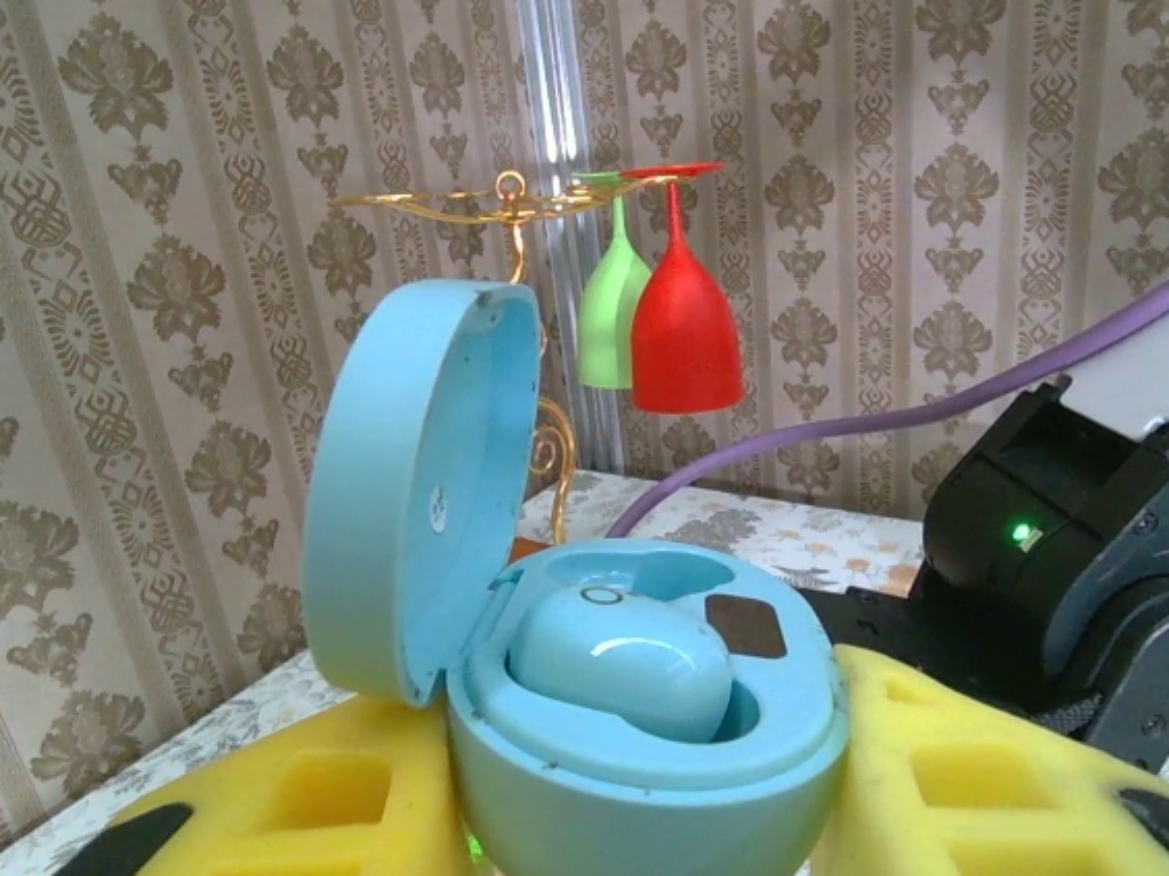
Question: Compared with the lid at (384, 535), which side is the blue charging case at (600, 812) on in the image, left or right? Format: JSON
Answer: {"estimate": "right"}

Question: To bring the lid to the pale blue earbud, is the motion to the right or to the left in the image? Format: JSON
Answer: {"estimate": "right"}

Question: If the robot picked up the blue charging case at (600, 812), which way would it have to carry it in the image to reach the lid, down or up? Format: JSON
Answer: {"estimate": "up"}

